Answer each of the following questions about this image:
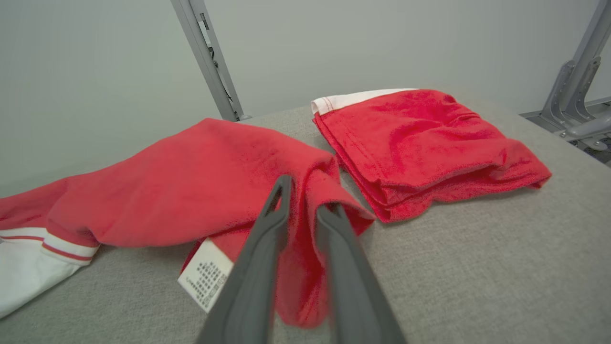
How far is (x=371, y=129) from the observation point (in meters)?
0.221

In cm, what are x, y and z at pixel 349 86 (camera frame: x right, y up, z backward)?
(12.3, 23.1, -64.8)

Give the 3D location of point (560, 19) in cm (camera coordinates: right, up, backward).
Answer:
(68.8, 40.4, -58.0)

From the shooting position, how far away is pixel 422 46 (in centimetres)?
59.9

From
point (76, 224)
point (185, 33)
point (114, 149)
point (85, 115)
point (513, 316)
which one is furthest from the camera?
point (114, 149)

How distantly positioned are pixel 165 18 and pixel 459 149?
2.042 feet

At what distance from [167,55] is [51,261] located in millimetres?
515

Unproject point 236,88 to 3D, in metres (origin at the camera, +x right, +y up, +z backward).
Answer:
(-0.181, 0.215, -0.619)

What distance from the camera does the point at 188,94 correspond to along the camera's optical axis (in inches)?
24.01

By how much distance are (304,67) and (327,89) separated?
8.7cm

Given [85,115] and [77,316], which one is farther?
[85,115]

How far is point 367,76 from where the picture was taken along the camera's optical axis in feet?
2.086

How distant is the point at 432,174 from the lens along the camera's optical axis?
172 millimetres

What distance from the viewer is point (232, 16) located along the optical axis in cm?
51.7

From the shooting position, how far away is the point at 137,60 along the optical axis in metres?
0.544

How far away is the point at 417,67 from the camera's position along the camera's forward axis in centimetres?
63.2

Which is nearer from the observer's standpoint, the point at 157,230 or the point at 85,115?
the point at 157,230

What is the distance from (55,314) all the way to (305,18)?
2.037ft

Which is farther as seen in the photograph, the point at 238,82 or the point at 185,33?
the point at 238,82

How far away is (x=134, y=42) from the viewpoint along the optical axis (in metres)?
0.520

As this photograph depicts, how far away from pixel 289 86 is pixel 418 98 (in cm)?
43.5

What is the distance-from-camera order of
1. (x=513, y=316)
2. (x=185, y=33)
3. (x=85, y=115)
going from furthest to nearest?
(x=85, y=115), (x=185, y=33), (x=513, y=316)

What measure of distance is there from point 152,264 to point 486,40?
2.779 ft
